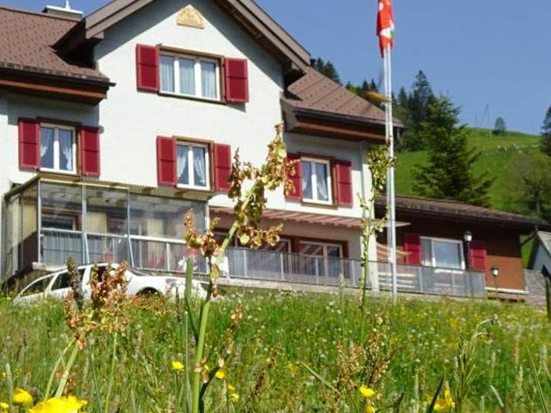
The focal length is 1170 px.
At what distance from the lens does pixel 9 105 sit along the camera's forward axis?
104 ft

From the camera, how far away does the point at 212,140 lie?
3424 centimetres

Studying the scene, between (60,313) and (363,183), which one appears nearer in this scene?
(60,313)

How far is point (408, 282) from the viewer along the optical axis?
34657 mm

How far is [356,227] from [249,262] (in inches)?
216

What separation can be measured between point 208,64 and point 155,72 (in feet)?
6.23

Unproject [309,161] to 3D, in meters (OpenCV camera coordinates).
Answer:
(1.04, -1.40, 36.04)

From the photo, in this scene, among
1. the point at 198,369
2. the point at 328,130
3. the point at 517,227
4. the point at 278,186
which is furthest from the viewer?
the point at 517,227

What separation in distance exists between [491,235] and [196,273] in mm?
40910

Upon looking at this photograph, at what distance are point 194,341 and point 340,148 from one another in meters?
34.7

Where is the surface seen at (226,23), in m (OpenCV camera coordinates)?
(-1.48, -5.54, 35.32)

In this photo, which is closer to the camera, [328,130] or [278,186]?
[278,186]

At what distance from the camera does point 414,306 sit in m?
20.1

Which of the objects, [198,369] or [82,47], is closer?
[198,369]

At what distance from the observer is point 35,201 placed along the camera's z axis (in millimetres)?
29926

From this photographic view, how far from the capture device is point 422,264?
3996 centimetres

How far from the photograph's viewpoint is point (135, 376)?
13.3ft

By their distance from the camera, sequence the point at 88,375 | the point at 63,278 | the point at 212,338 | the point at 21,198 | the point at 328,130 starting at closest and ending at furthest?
the point at 88,375, the point at 212,338, the point at 63,278, the point at 21,198, the point at 328,130

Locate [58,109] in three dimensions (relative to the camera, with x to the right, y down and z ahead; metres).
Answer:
(-6.00, -2.69, 32.33)

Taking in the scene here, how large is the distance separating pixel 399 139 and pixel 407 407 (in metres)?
29.0

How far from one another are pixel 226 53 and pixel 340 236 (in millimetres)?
6550

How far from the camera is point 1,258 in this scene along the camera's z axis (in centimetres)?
3047

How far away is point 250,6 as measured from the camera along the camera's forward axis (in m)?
34.7
